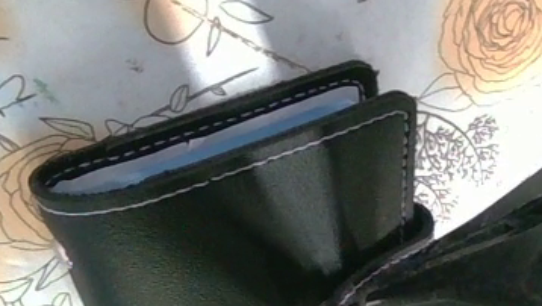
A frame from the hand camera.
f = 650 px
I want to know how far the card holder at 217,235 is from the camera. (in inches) 5 in.
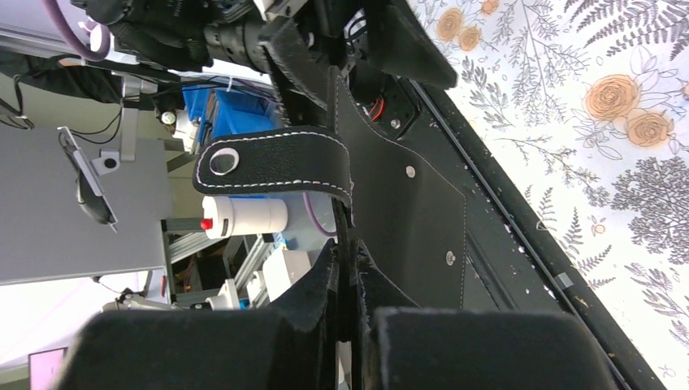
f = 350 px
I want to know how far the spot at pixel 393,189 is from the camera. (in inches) 7 in.
